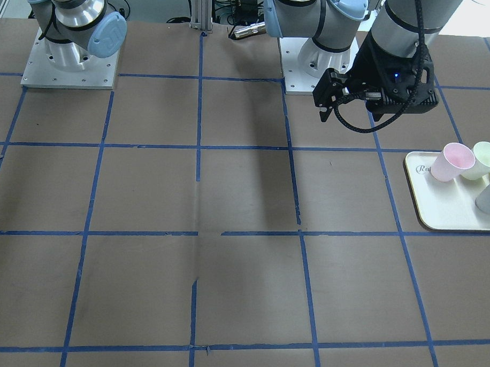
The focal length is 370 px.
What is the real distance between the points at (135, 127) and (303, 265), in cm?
55.4
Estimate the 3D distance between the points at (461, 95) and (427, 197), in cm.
39.5
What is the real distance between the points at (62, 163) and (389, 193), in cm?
81.7
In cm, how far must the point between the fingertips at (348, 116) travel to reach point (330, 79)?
11.9
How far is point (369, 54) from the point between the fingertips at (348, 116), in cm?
15.9
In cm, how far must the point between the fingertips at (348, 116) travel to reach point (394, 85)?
17.9
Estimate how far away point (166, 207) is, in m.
0.884
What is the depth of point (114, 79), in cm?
106.6
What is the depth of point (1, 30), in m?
1.155
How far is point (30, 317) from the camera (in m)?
0.748
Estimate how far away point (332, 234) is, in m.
0.868
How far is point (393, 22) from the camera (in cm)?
43.1
